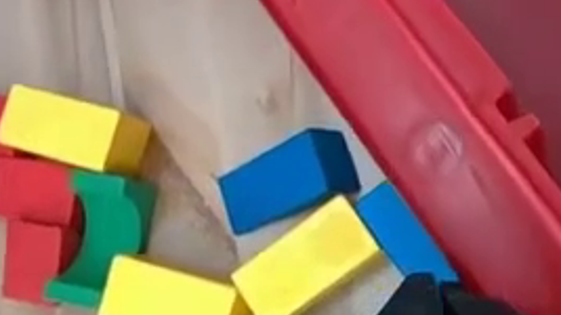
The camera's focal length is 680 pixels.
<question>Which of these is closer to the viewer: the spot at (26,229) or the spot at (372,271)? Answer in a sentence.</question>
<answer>Between the spot at (26,229) and the spot at (372,271), the one more in the foreground is the spot at (372,271).</answer>
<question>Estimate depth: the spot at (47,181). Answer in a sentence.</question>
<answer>The distance from the camera to the spot at (47,181) is 35.6 centimetres.</answer>
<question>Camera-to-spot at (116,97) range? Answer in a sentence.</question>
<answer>Measured from the camera, the spot at (116,97) is 37.1 centimetres away.</answer>
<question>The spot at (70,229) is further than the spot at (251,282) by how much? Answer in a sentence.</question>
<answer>How much farther the spot at (70,229) is than the spot at (251,282) from the camera: 5.4 centimetres.</answer>
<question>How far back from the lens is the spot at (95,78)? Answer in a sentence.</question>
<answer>The camera is separated from the spot at (95,78) by 37.7 centimetres.</answer>
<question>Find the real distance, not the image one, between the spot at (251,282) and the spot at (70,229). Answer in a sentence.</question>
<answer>From the spot at (251,282) to the spot at (70,229) it is 10.5 centimetres.</answer>
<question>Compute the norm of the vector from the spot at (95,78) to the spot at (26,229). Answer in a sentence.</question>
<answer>As the crow flies, the spot at (95,78) to the spot at (26,229) is 8.5 centimetres.</answer>
